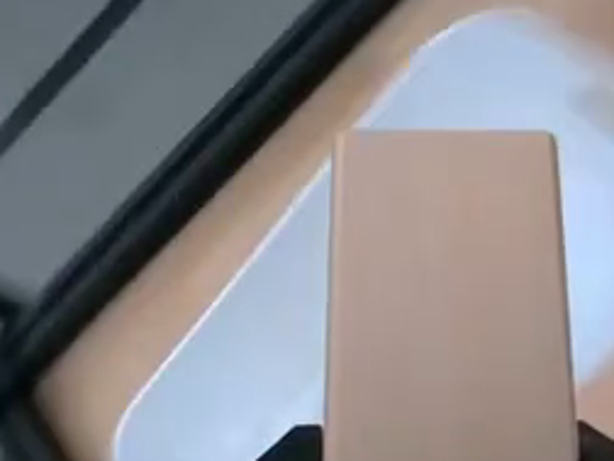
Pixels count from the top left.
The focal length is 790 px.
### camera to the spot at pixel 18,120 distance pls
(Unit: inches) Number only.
70.4

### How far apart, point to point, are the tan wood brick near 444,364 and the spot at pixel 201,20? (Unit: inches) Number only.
63.6

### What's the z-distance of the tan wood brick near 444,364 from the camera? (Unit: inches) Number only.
3.4

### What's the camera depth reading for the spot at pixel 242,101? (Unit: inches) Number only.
14.6

